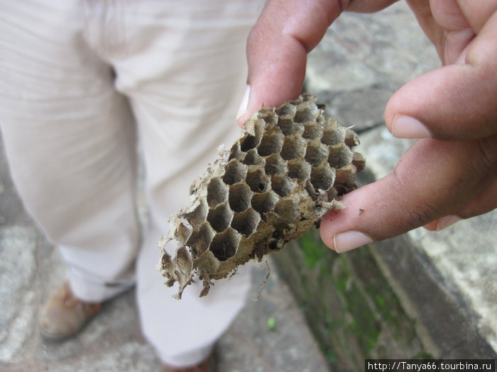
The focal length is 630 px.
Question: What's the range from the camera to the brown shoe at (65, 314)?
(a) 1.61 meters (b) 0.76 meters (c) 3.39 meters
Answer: (a)

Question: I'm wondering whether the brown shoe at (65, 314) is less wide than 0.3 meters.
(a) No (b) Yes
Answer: (b)

